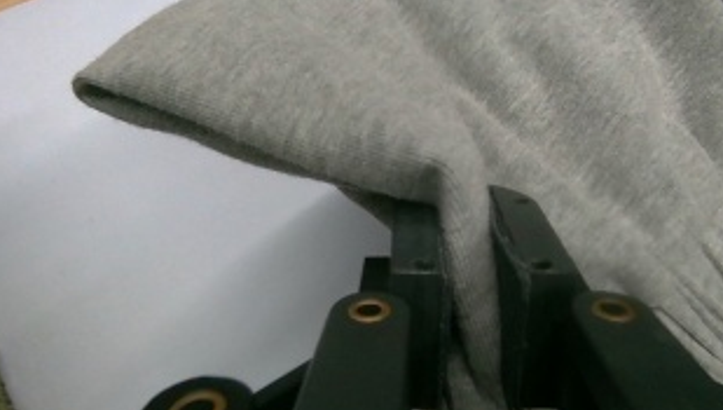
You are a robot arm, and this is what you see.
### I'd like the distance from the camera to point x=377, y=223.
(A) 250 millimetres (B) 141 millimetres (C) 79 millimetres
A

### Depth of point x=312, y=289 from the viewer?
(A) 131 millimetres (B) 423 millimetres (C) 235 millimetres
C

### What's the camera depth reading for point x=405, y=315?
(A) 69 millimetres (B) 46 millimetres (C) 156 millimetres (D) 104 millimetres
A

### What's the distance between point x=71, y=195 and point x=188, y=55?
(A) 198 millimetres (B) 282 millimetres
A

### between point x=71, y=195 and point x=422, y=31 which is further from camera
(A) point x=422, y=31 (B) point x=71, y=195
B

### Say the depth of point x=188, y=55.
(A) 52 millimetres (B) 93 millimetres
B

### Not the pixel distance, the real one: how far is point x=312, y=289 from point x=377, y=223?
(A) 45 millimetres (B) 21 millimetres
A

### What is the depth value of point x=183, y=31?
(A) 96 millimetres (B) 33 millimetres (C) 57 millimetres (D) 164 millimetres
A

